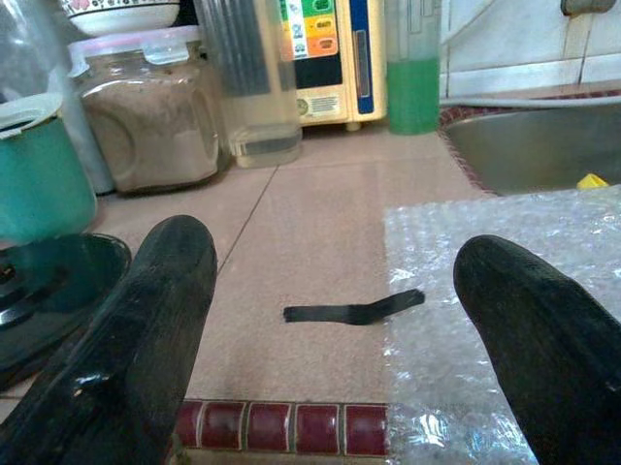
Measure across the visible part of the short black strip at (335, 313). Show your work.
Physical span ≈ 7.5 cm
Edges: (285, 321), (423, 302)
Span in the image = √((423 − 285)² + (321 − 302)²) = 139 px
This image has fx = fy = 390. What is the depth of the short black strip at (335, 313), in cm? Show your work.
Distance from the camera = focal length × physical span / span in the image = 390 × 7.5 / 139 = 21.0 cm
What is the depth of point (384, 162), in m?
0.42
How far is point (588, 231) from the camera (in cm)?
21.4
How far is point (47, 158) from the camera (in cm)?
31.4
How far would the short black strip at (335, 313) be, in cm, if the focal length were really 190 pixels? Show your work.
Distance from the camera = focal length × physical span / span in the image = 190 × 7.5 / 139 = 10.3 cm
